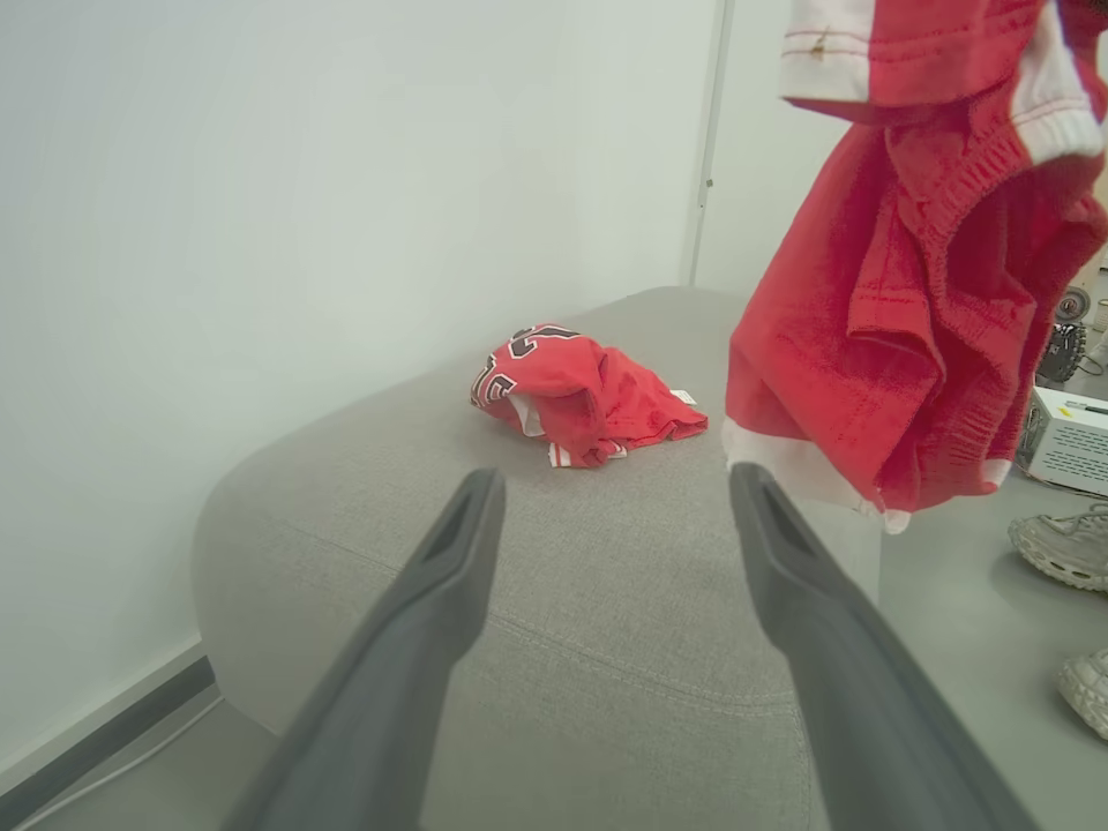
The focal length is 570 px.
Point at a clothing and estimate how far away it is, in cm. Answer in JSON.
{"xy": [946, 232], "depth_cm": 18.4}
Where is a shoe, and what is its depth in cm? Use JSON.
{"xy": [1091, 549], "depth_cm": 89.9}
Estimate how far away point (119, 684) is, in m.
0.575
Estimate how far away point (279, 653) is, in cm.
44.4
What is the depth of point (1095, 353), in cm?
189.6
